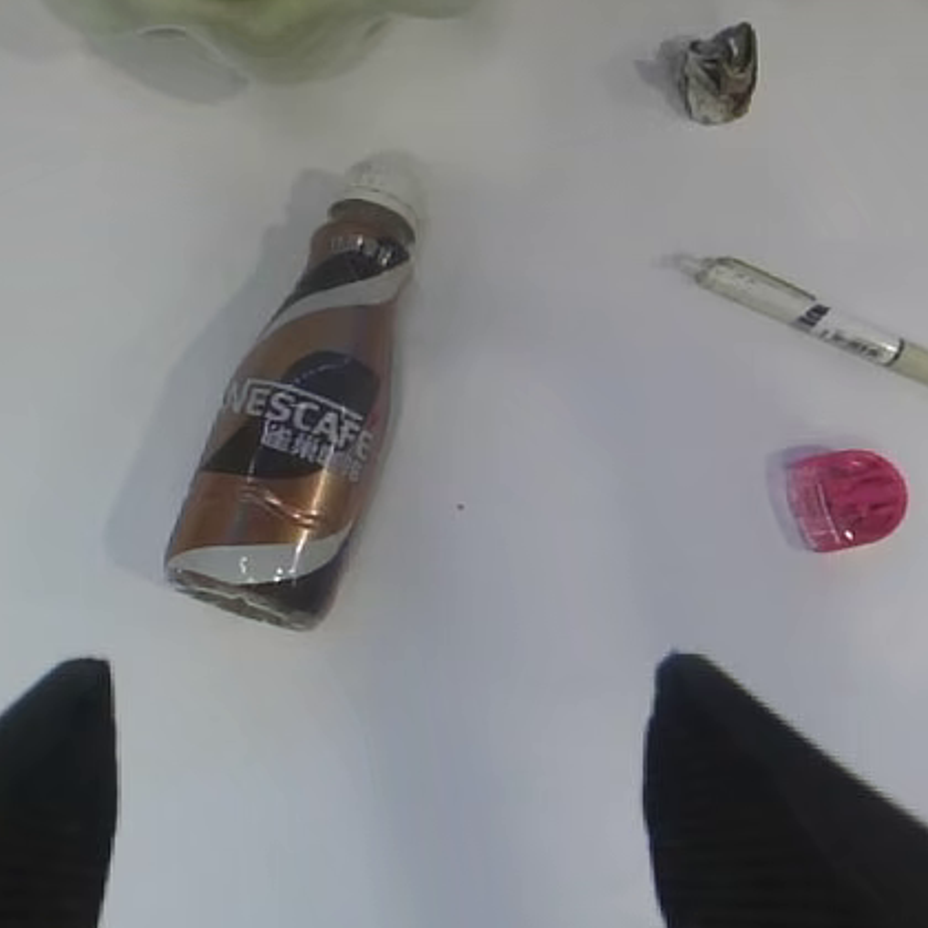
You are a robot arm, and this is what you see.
[request] What forward advance puts the fingertips level with the coffee at (299, 443) in cm? Answer in a sentence.
[reply] In the pointing direction, the distance still to close between the jaws and the coffee at (299, 443) is 22.3 centimeters.
[request] Which way should the end effector shift to line up with the coffee at (299, 443), left or right? Answer in a sentence.
[reply] Relative to the gripper, the coffee at (299, 443) is on the left.
